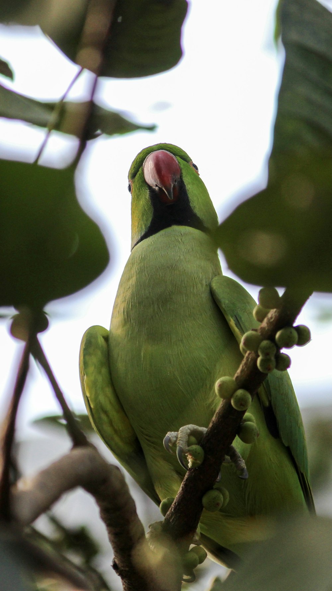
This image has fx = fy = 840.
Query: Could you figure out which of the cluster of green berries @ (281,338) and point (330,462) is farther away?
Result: Point (330,462)
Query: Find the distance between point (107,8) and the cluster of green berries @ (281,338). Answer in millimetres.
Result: 151 millimeters
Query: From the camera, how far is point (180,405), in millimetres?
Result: 479 millimeters
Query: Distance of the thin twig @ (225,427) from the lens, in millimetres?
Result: 395 millimeters
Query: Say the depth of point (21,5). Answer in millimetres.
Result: 346 millimeters
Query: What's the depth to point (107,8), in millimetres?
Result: 313 millimeters
